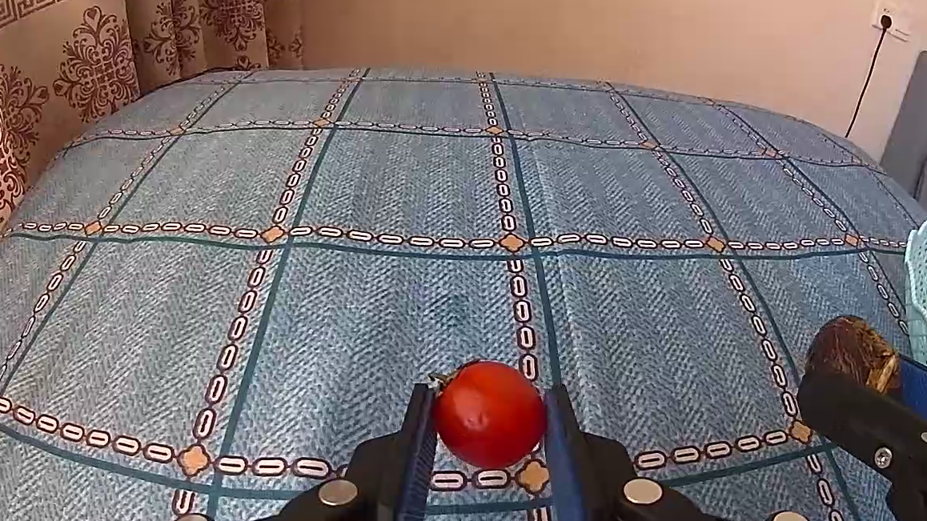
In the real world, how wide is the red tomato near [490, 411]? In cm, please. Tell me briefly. The width across the red tomato near [490, 411] works out to 2.6cm.
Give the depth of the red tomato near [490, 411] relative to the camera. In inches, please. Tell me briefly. In camera coordinates, the red tomato near [490, 411] has a depth of 4.3in.
